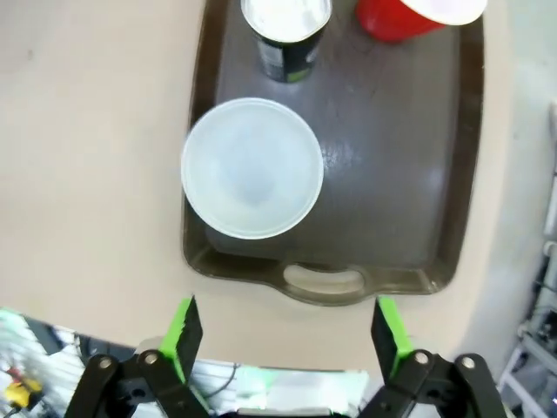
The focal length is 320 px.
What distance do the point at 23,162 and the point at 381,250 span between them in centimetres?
43.1

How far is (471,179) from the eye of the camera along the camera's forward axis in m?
0.291

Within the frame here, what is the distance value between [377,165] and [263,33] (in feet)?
0.600

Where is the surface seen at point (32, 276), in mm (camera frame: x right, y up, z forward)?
(-331, -80, 320)

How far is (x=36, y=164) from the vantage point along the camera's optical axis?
0.287 meters

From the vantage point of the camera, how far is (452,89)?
0.939 feet

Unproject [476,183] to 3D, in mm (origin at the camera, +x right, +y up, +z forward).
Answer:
(220, 37, 311)

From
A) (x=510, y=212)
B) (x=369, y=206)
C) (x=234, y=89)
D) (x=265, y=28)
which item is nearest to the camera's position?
(x=265, y=28)

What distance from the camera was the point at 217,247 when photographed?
31.8cm

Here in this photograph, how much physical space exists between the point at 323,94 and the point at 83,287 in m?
0.348

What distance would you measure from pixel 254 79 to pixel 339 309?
0.845 feet

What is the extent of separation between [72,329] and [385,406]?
0.420m

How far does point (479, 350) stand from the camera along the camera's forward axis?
4.996ft

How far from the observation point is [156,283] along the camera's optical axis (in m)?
0.325

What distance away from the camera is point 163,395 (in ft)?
0.249

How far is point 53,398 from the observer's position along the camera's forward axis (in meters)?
0.545

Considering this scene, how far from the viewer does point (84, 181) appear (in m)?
0.296

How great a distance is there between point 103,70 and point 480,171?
16.74 inches

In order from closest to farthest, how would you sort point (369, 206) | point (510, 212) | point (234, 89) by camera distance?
point (234, 89) → point (369, 206) → point (510, 212)

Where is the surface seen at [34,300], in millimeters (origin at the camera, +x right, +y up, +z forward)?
(-342, -117, 328)

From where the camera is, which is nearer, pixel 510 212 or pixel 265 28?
pixel 265 28

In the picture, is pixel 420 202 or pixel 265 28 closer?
pixel 265 28

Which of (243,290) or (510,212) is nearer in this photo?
(243,290)
